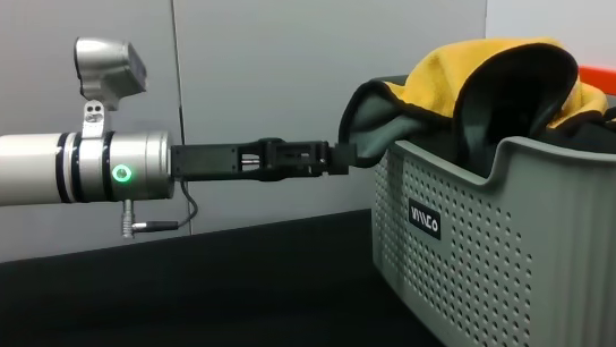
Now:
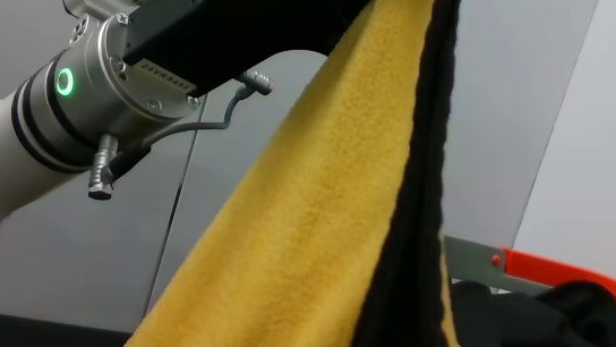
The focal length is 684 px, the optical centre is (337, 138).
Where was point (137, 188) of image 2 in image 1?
[146, 117]
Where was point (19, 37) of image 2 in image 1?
[0, 21]
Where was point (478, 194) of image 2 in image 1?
[439, 32]
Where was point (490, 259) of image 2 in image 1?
hidden
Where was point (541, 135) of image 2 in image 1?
out of view
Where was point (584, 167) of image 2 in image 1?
out of view
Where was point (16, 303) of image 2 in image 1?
[83, 239]
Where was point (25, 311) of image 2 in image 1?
[93, 243]
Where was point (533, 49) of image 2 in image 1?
out of view
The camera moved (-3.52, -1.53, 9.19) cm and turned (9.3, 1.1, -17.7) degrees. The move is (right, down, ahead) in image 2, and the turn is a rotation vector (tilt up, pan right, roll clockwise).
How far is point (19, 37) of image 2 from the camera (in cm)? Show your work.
In image 1: (0, 21)
Lens distortion: small
With the camera's turn undone = (0, 21) rotated by (-9.3, -1.1, 17.7) degrees = (27, 34)
Disparity in x = 27 − 19 = 8 px, too small to triangulate
Depth ≈ 60.6 cm
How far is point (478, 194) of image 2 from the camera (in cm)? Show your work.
In image 1: (439, 32)
Lens distortion: small
With the camera's turn undone = (439, 32) rotated by (-9.3, -1.1, 17.7) degrees = (435, 176)
Disparity in x = 435 − 478 = -43 px
Pixels from centre = 435 − 337 = 98 px
Depth = (focal length × move right − pixels from centre × move ahead) ÷ disparity = (684 × (-3.52) − 98 × 9.19) ÷ (-43) = (-2407.68 − 900.62) ÷ (-43) = -3308.3 ÷ (-43) = 76.9 cm
